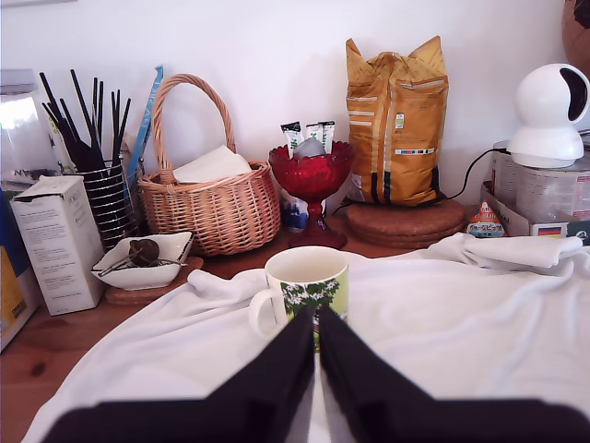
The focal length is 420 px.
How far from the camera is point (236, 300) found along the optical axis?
0.479m

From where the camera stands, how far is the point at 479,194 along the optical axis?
0.761 metres

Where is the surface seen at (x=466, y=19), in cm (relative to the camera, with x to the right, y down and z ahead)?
(26.0, -31.2, 65.1)

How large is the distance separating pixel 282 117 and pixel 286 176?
17.9 cm

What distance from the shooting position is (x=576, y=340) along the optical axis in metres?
0.377

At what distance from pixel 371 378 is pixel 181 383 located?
13.25 inches

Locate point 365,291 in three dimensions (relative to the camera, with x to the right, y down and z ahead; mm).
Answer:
(81, 84, 498)

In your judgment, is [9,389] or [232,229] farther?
[232,229]

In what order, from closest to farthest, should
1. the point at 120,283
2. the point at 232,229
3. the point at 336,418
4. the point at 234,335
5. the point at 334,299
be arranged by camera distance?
the point at 336,418, the point at 334,299, the point at 234,335, the point at 120,283, the point at 232,229

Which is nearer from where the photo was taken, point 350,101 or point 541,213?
point 541,213

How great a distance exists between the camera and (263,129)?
28.93 inches

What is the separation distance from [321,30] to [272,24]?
3.10 inches

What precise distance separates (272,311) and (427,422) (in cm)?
37.6

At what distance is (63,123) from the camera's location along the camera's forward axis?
22.81 inches

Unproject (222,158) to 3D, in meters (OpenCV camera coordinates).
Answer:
(-0.121, -0.100, 0.671)

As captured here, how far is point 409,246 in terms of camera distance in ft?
1.996

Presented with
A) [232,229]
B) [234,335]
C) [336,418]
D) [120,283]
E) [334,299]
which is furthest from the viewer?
[232,229]

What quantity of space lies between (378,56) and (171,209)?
1.229ft

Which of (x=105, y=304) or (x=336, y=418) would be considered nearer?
(x=336, y=418)

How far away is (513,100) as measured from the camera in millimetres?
691

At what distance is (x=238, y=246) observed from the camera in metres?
0.614

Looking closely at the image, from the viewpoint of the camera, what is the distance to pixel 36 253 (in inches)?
19.31

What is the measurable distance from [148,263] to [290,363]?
49.7cm
